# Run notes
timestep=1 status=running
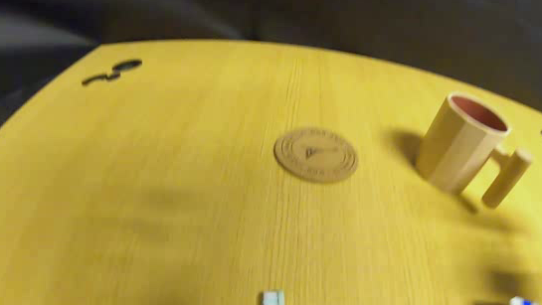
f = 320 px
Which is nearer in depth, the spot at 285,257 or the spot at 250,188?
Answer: spot at 285,257
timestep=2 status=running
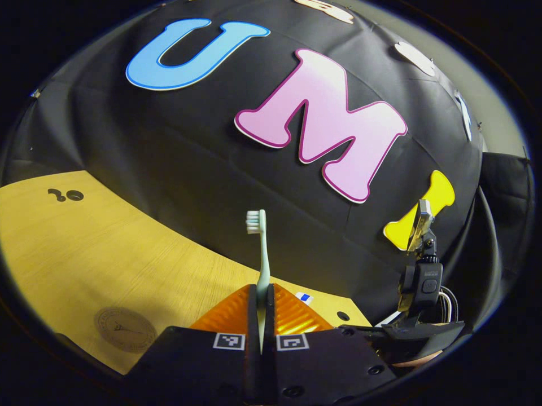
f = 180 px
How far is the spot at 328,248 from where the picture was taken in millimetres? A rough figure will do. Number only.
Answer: 441
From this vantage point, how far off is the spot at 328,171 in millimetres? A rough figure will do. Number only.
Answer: 365
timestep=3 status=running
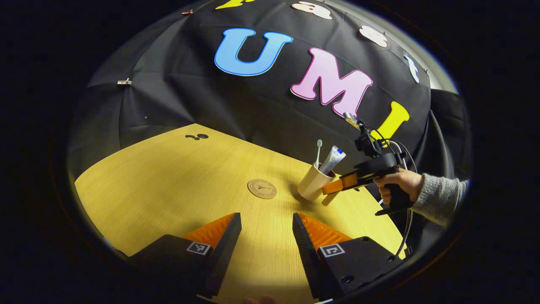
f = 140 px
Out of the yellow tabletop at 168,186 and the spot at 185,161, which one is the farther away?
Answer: spot at 185,161
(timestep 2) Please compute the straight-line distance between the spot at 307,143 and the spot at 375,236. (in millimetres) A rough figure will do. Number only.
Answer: 339
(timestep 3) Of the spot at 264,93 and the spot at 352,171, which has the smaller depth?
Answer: spot at 264,93
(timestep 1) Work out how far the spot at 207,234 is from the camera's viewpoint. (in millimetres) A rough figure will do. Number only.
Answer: 242
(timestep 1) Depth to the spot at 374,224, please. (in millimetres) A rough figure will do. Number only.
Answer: 266
